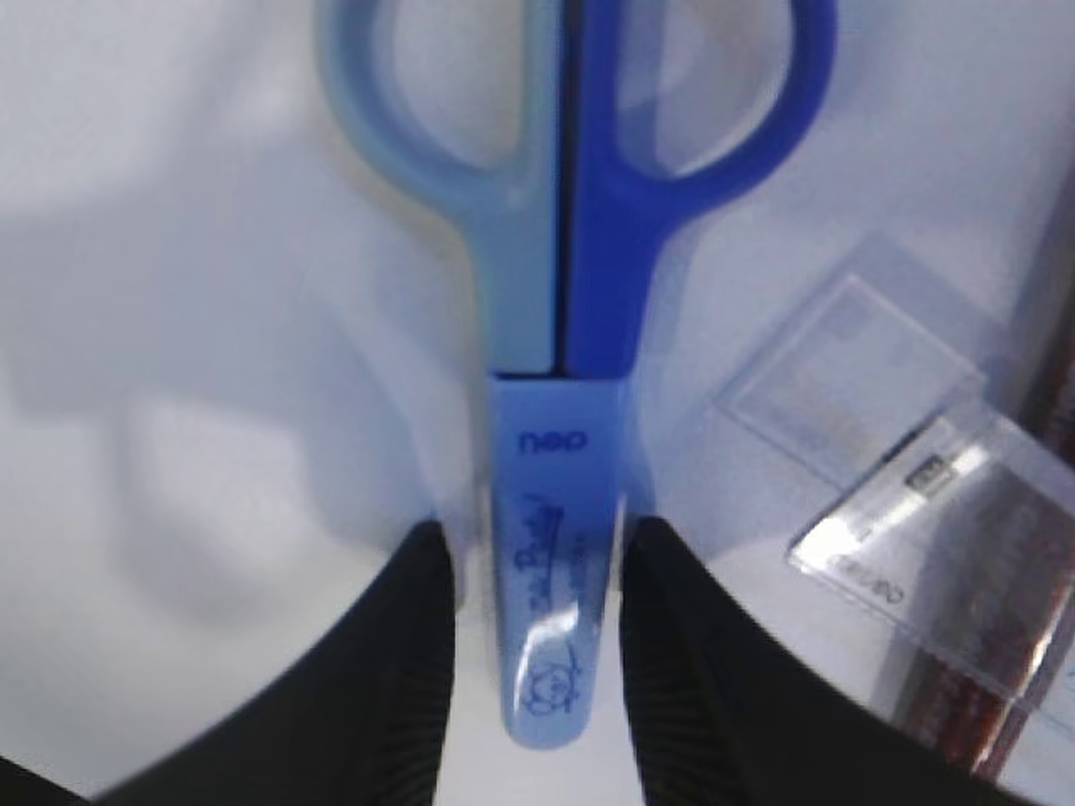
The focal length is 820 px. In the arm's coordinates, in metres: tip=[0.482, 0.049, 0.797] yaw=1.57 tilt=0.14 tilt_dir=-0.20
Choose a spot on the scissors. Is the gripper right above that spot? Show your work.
Scissors: pixel (565, 303)
Going straight down, the gripper lands at: (532, 545)
Offset right in the picture ≈ 0.004 m
Offset up in the picture ≈ 0.041 m
Picture right, in the arm's axes = (cos(yaw), sin(yaw)) = (cos(1.57), sin(1.57)) = (0.001, 1.000)
Picture up, in the arm's axes = (-sin(yaw), cos(yaw)) = (-1.000, 0.001)
Move = offset right × picture right + offset up × picture up = 0.004 × (0.001, 1.000) + 0.041 × (-1.000, 0.001) = (-0.041, 0.004) m
Goal = tip + move = (0.482, 0.049) + (-0.041, 0.004) = (0.441, 0.053) m
Distance to move = √((-0.041)² + 0.004²) = 0.041 m
Lined up (within 0.02 m)? 0.041 ≥ 0.02, so no
